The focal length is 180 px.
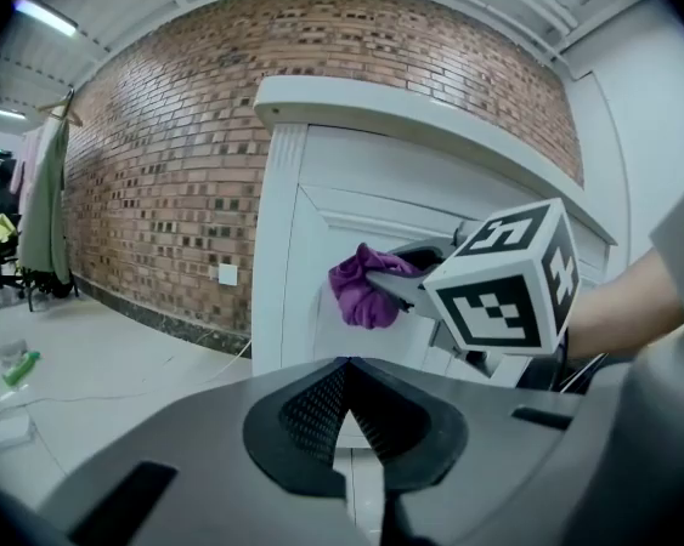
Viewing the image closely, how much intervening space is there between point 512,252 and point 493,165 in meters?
0.267

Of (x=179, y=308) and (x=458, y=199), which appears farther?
(x=179, y=308)

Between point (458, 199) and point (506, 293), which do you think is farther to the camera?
point (458, 199)

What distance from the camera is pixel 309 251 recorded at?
0.813ft

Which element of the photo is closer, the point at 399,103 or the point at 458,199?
the point at 399,103

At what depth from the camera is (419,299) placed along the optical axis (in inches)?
5.77

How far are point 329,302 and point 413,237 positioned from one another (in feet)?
0.500

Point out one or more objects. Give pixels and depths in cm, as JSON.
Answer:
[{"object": "cloth", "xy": [365, 286], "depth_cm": 22.7}]

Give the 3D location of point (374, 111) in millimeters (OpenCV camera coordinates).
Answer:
(38, -194, 174)

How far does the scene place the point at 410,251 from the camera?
20.6 centimetres

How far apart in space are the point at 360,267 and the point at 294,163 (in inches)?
6.62

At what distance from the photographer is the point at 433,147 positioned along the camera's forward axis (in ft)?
0.715

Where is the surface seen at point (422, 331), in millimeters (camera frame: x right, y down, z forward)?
(128, 95, 272)

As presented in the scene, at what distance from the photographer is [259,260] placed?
247 millimetres

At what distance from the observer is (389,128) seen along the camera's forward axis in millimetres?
200

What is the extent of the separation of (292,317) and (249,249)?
0.565 meters

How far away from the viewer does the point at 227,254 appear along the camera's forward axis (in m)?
0.712

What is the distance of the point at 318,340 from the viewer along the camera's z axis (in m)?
0.273
